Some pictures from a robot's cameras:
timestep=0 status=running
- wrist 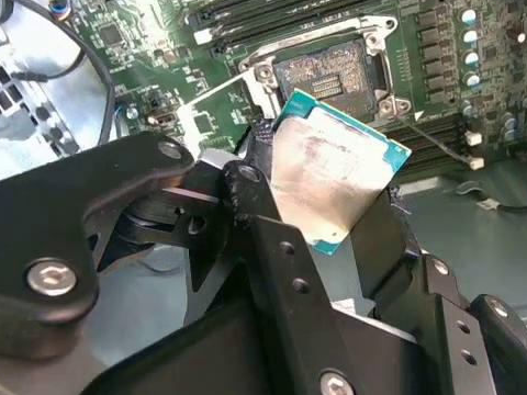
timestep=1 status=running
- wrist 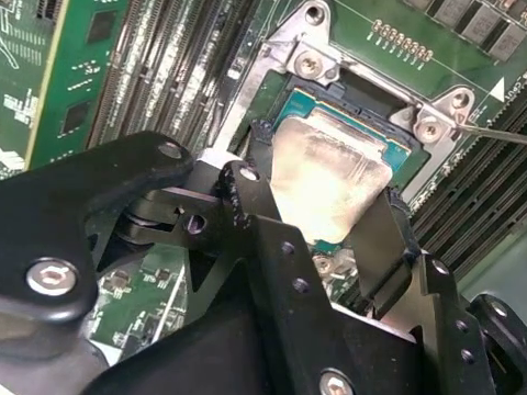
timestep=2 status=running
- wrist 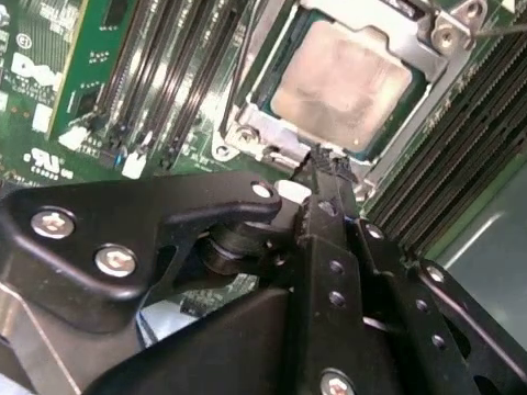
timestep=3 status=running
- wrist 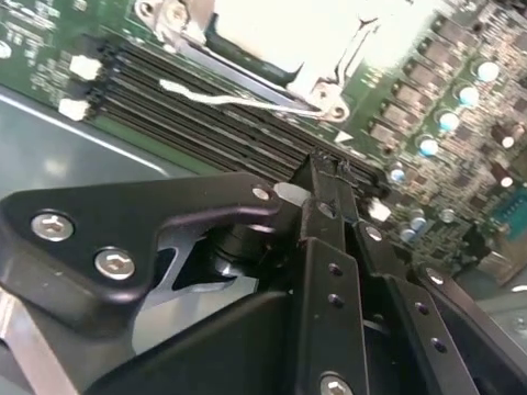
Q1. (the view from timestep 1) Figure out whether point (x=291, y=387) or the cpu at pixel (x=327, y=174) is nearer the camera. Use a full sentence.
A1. From the camera's viewpoint, the closer of the cpu at pixel (x=327, y=174) and point (x=291, y=387) is point (x=291, y=387).

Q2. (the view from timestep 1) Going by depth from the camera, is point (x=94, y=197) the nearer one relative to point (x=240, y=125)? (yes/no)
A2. yes

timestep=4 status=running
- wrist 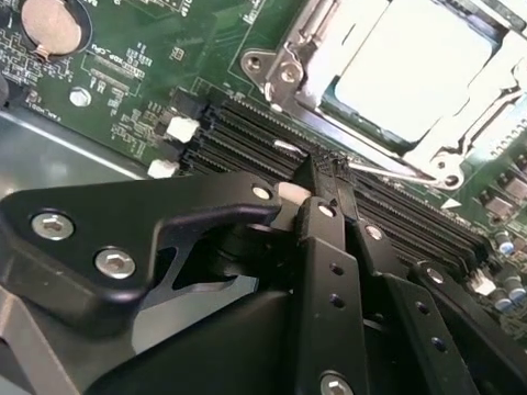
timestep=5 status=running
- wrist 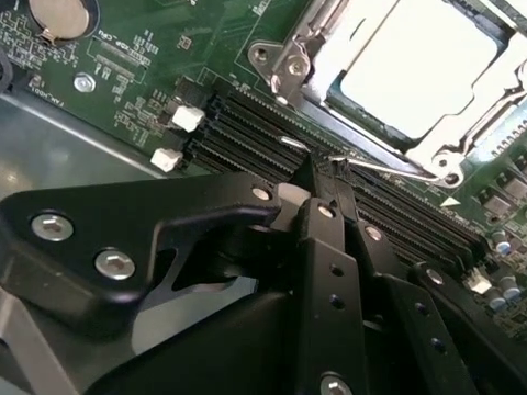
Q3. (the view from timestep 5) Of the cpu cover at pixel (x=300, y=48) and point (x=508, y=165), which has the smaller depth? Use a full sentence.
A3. Weighing the cpu cover at pixel (x=300, y=48) against point (x=508, y=165) for camera distance, the nearer is the cpu cover at pixel (x=300, y=48).

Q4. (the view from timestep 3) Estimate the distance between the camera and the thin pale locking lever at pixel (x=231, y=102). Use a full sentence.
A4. The range from the camera to the thin pale locking lever at pixel (x=231, y=102) is 0.203 m.

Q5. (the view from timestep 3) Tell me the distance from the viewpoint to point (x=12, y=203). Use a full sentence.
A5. The z-distance from the camera to point (x=12, y=203) is 0.073 m.

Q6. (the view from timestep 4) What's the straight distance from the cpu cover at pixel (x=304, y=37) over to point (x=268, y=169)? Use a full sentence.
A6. The estimated distance from point (x=268, y=169) to the cpu cover at pixel (x=304, y=37) is 0.056 m.

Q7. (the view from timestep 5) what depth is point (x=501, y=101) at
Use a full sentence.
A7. The camera sees point (x=501, y=101) at a depth of 0.154 m.

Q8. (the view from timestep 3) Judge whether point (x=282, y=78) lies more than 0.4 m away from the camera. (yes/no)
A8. no

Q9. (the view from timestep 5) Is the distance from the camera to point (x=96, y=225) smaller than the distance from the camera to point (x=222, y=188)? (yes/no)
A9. yes

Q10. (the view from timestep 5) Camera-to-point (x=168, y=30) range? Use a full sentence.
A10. Point (x=168, y=30) sits 0.158 m from the camera.

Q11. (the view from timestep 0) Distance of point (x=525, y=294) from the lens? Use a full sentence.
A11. The camera is separated from point (x=525, y=294) by 0.219 m.

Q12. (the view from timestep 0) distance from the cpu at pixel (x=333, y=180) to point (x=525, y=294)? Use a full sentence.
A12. distance from the cpu at pixel (x=333, y=180) to point (x=525, y=294) is roughly 0.148 m

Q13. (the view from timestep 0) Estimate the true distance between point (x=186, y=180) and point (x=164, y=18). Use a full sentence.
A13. As the crow flies, point (x=186, y=180) to point (x=164, y=18) is 0.200 m.

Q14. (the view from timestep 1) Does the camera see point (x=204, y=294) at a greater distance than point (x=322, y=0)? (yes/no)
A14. no

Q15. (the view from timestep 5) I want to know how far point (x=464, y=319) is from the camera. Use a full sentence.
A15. Relative to the camera, point (x=464, y=319) sits at a depth of 0.100 m.

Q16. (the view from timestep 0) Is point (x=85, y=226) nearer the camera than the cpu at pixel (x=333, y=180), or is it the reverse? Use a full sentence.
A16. Point (x=85, y=226) and the cpu at pixel (x=333, y=180) differ in depth, and the closer of them is point (x=85, y=226).

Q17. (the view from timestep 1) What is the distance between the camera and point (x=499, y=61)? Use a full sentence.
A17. From the lens, point (x=499, y=61) is about 0.132 m away.

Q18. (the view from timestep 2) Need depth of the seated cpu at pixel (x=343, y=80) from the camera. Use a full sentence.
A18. The seated cpu at pixel (x=343, y=80) appears at a camera distance of 0.159 m.

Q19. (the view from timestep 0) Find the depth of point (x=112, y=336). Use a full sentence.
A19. The photo places point (x=112, y=336) at a depth of 0.301 m.

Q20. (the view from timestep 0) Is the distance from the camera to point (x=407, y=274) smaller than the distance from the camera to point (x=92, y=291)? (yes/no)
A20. no

